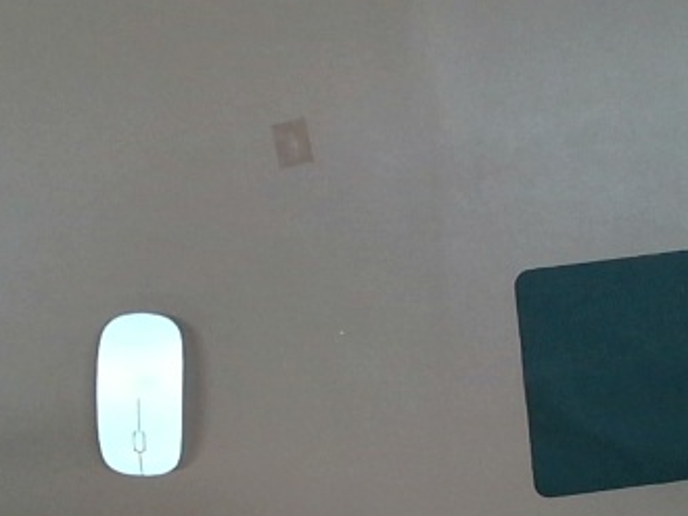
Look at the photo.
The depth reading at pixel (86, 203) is 0.546m.
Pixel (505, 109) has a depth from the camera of 0.567m.
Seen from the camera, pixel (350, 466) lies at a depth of 0.561m.
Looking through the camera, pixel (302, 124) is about 0.557m away.
